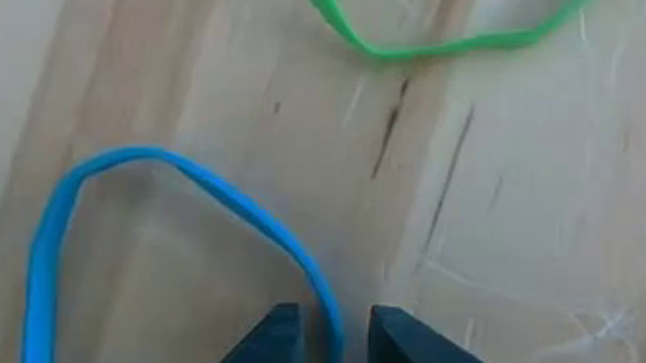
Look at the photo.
Tell me how far it is between the spot at 119,214 and the spot at 319,26. Give it in metres. Roughly is fine. The Euclidean distance from the spot at 119,214 to the spot at 319,26 measures 0.05m.
How distant is the spot at 165,303 from the spot at 22,342? Give it in metres. Roughly is fine. The distance separating the spot at 22,342 and the spot at 165,303 is roughly 0.03m.
Estimate depth: the spot at 22,342. Give it in metres. Roughly is fine. The camera sees the spot at 22,342 at a depth of 0.11m.
How far is the spot at 291,233 to the spot at 449,352? Give it in metres. Roughly is fine. The straight-line distance between the spot at 291,233 and the spot at 449,352 is 0.04m.
